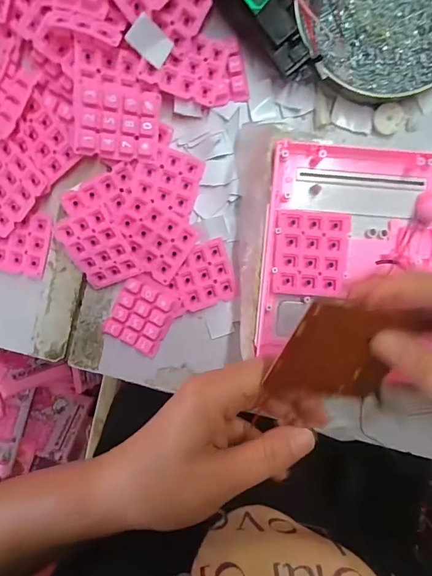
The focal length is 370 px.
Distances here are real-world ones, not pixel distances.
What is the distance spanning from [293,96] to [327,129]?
0.123ft

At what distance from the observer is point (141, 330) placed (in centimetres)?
30.5

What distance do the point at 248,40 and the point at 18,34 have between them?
17.1 centimetres

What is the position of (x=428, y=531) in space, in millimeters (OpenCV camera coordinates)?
(477, 545, 838)

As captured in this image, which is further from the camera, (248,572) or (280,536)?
(280,536)

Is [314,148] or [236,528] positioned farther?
[314,148]

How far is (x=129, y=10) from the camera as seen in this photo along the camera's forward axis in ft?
0.819

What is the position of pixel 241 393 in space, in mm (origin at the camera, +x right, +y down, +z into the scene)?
(14, 60, 212)

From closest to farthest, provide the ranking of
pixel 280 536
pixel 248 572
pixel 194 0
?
pixel 248 572 → pixel 280 536 → pixel 194 0

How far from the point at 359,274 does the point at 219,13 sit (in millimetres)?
227

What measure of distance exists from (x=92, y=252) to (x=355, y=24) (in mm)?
266

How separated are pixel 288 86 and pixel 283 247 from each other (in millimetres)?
130

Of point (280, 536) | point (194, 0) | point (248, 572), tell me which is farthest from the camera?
point (194, 0)

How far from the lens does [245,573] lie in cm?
20.2

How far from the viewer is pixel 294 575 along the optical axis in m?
0.204

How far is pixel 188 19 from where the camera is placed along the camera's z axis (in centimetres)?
26.3

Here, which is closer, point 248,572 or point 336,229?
point 248,572

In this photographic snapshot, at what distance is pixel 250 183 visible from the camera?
283 mm

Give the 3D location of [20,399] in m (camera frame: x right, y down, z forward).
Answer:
(-0.367, 0.209, 0.703)

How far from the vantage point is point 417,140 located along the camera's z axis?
0.978 feet

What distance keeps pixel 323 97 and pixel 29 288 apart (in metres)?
0.278

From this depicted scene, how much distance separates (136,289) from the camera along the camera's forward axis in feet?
0.980

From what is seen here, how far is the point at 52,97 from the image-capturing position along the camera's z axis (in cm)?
28.6
